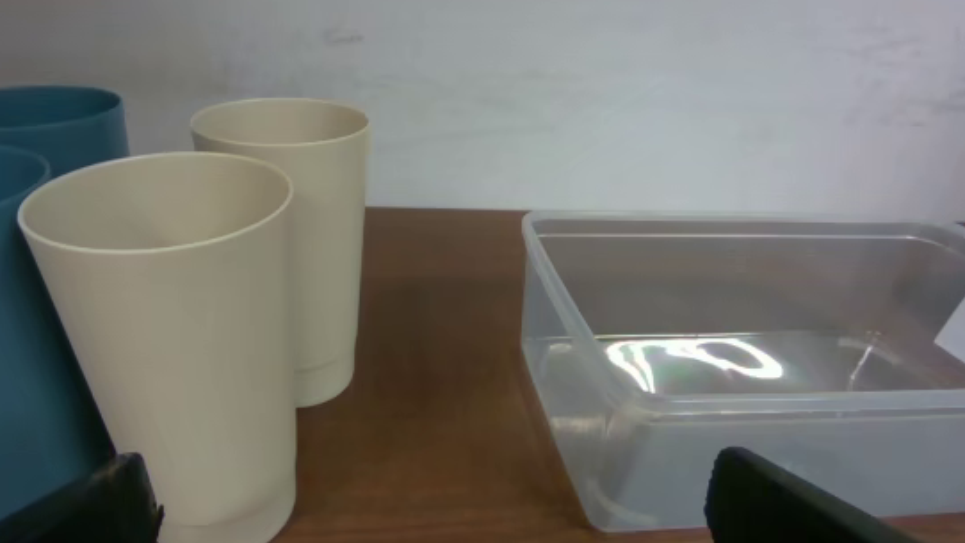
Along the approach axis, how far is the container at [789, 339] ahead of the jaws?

12.2 inches

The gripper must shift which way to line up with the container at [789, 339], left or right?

Right

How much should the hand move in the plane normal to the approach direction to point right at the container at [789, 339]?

Right: 10.8 inches, then down: 6.6 inches

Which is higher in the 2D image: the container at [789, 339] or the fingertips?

The container at [789, 339]

